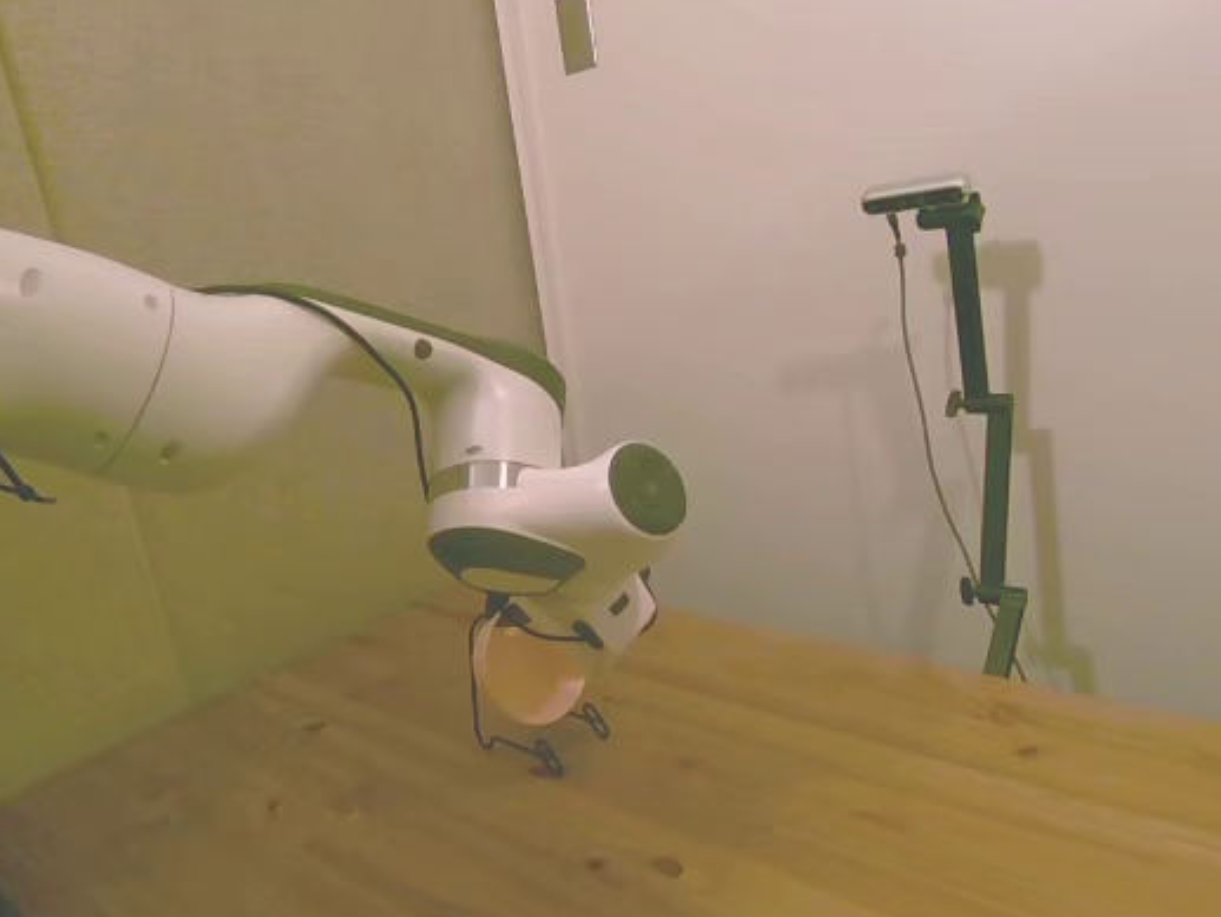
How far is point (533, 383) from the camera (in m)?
0.67
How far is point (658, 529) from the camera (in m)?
0.63
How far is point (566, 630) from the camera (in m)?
0.80
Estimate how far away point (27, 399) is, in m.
0.42
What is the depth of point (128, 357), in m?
0.43
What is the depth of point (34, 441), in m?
0.43
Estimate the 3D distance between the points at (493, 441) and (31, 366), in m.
0.28
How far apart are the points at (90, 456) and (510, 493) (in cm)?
25.1
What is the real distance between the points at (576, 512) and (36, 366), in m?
0.32
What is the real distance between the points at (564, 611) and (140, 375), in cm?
38.6
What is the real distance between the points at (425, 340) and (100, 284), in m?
0.21
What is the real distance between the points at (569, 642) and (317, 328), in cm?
38.2
